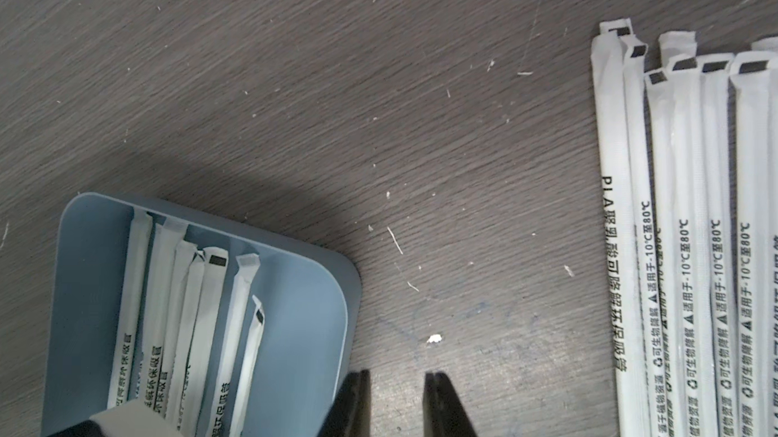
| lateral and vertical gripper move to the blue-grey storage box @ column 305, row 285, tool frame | 6.4 centimetres to the left / 7.2 centimetres down |
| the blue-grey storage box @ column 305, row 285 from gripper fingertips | 15.0 centimetres |
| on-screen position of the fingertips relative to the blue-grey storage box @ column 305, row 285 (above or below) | below |
